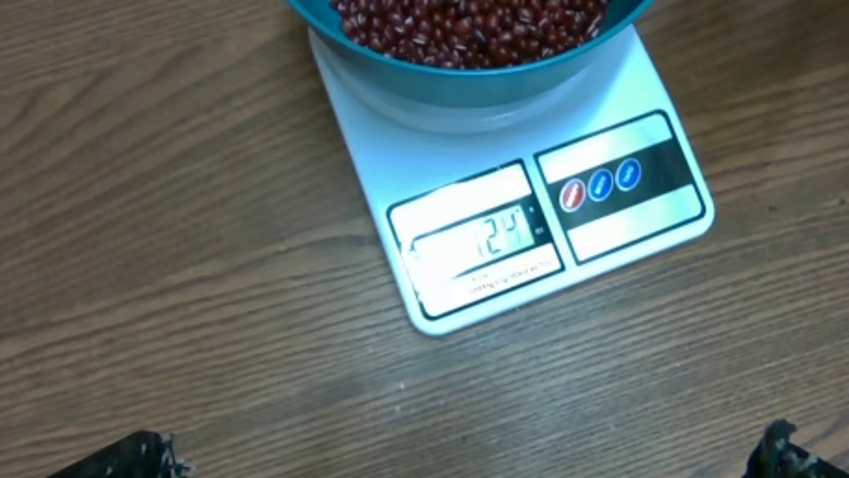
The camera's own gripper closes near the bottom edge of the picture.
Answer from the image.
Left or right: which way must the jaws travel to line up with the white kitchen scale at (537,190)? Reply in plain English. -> For the white kitchen scale, it's right.
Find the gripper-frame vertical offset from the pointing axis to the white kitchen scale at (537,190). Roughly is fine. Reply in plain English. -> Go 25 mm down.
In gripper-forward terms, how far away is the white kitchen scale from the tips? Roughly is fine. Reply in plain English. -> It's 194 mm.
